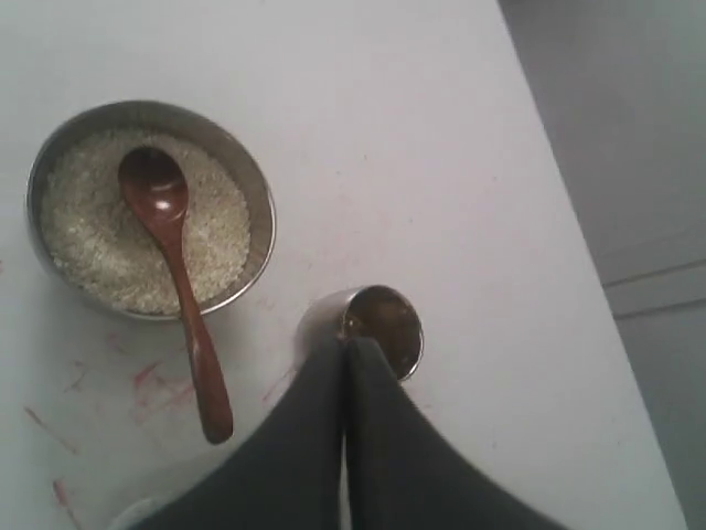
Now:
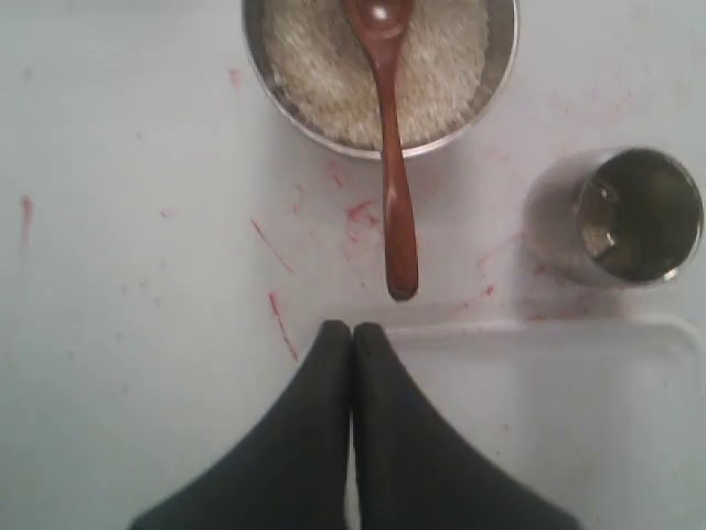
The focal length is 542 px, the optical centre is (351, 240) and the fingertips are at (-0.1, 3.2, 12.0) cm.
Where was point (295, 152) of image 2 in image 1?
[72, 331]
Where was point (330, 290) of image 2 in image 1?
[125, 460]
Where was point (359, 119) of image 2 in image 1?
[146, 291]
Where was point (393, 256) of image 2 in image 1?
[207, 404]
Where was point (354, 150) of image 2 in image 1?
[148, 316]
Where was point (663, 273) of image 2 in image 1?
[407, 370]
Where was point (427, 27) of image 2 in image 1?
[198, 212]
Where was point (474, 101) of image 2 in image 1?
[246, 264]
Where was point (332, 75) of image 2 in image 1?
[116, 256]
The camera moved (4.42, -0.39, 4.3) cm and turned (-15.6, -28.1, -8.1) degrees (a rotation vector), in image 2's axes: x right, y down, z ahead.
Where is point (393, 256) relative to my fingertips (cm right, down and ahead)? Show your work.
In image 1: (207, 404)
Lens distortion: small
Corrected for the turn = (207, 404) rotated by (15.6, 28.1, 8.1) degrees = (469, 246)
Shift in x = 469 - 393 = 76 px
Pixels from centre = 469 - 351 = 118 px
Depth = (focal length · move right - pixels from centre · move ahead) / shift = (542 · 4.42 - 118 · 4.3) / 76 = (2395.64 - 507.4) / 76 = 1888.24 / 76 = 24.8 cm
Right of the camera = (x - centre x) · depth / focal length = (393 - 351) · 24.8 / 542 = 1.9 cm
Down from the camera = (y - centre y) · depth / focal length = (256 - 240) · 24.8 / 542 = 0.7 cm
Offset = (right, down, depth) - fingertips = (1.9, 0.7, 24.8) - (-0.1, 3.2, 12.0) = (2.0, -2.5, 12.8) cm
Between the fingers? no
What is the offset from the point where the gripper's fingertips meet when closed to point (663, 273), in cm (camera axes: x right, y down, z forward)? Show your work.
In image 1: (407, 370)
Lens distortion: small, but there's too little parallax to triangulate reliably
Estimated depth ≈ 27.8 cm
Right of the camera ≈ 15.8 cm
Down from the camera ≈ 1.6 cm
Offset = (right, down, depth) - fingertips = (15.8, 1.6, 27.8) - (-0.1, 3.2, 12.0) = (15.9, -1.6, 15.8) cm
Between the fingers? no
